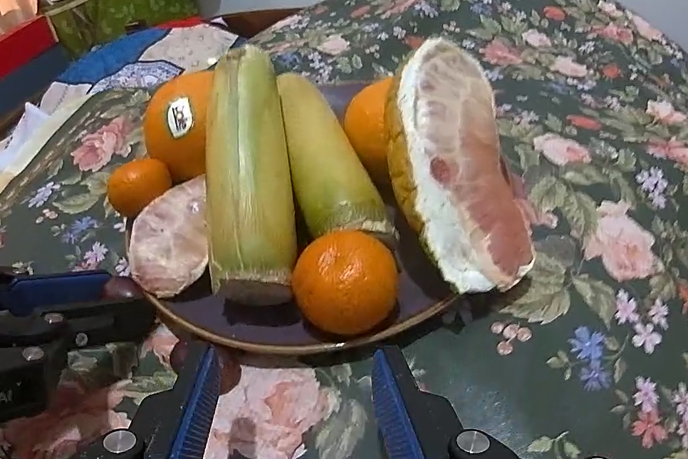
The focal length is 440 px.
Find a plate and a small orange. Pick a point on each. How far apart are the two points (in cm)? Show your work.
Plate: pixel (263, 331), depth ~ 16.8 cm
Small orange: pixel (346, 282), depth ~ 14.2 cm
Offset in the image plane ~ 3.5 cm
Depth offset = 16.8 - 14.2 = 2.6 cm
Distance = sqrt(offset in the image plane**2 + depth offset**2) = sqrt(3.5**2 + 2.6**2) = 4.4 cm
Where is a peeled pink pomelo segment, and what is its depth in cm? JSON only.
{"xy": [168, 253], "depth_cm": 18.4}
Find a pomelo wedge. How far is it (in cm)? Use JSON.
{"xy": [453, 189], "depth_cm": 14.9}
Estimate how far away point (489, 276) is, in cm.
14.7
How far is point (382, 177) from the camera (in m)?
0.204
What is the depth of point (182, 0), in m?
1.499
